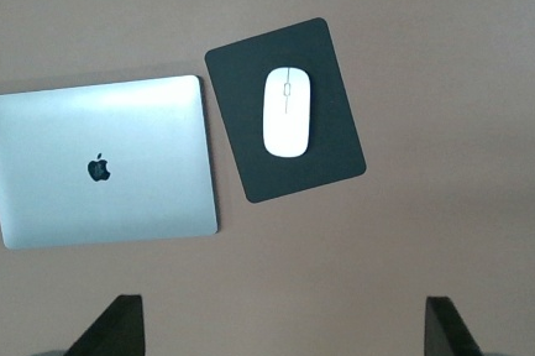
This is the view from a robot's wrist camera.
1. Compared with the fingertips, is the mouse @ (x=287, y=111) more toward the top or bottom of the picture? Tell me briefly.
The mouse @ (x=287, y=111) is nearer the top of the picture than the fingertips.
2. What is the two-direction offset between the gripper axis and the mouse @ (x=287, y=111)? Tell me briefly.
You'd move 24 mm left and 59 mm up.
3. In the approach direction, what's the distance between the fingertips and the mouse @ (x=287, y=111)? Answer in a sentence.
Measured along the approach axis, the fingertips are short of the mouse @ (x=287, y=111) by 442 mm.
